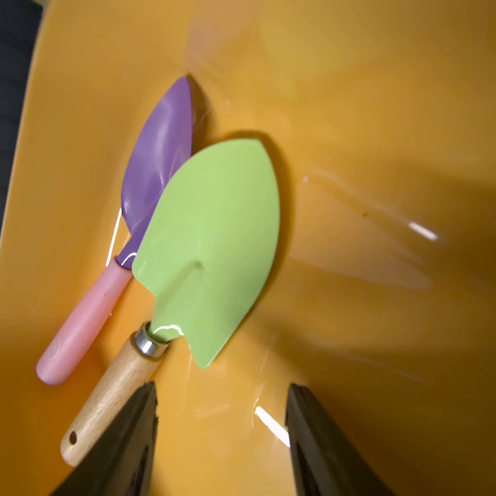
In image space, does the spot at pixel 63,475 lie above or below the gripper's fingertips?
The spot at pixel 63,475 appears below the gripper's fingertips in the 2D image.
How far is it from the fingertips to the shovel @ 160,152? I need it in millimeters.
The fingertips are 117 millimeters from the shovel @ 160,152.
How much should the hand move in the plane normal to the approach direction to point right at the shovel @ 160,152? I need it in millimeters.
To line the gripper up with the shovel @ 160,152 in its own frame, it should move 36 millimeters to the left and 62 millimeters up.
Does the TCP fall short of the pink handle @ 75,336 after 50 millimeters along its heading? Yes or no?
Yes
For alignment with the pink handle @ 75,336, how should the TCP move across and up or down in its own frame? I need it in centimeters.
To center the pink handle @ 75,336 on the tool axis, the gripper moves 10.4 centimeters to the left and 5.2 centimeters down.
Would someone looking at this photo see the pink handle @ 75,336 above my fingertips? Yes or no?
Yes.
